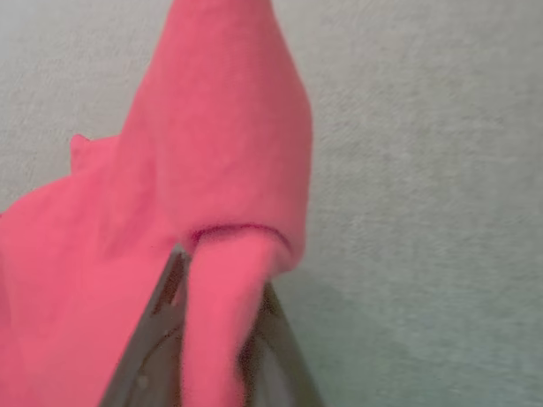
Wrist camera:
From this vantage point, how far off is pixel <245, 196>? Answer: 7.8 cm
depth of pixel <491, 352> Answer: 16.7 cm
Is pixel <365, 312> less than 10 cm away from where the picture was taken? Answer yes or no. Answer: no
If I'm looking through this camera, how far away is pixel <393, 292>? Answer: 18.2 cm
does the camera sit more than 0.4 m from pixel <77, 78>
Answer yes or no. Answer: no
